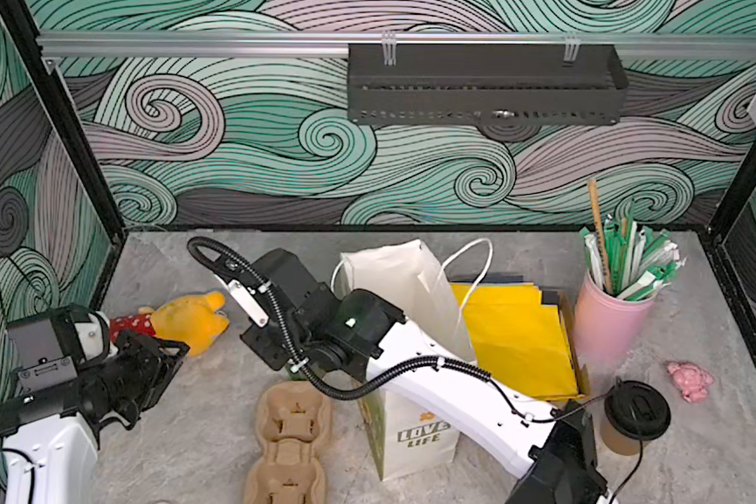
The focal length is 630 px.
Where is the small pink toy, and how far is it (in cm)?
(692, 382), 97.4 cm
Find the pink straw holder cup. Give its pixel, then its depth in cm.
(608, 328), 101.6 cm
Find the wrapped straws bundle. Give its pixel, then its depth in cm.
(629, 260), 96.3 cm
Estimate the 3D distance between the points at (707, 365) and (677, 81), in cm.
46.7
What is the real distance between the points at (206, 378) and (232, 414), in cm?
8.4
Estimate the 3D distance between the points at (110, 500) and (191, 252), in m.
0.443
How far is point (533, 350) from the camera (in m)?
1.024
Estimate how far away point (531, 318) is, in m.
1.046
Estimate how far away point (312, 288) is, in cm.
65.6
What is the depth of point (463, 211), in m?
1.246
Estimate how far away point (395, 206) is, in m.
1.241
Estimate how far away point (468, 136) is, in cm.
113.7
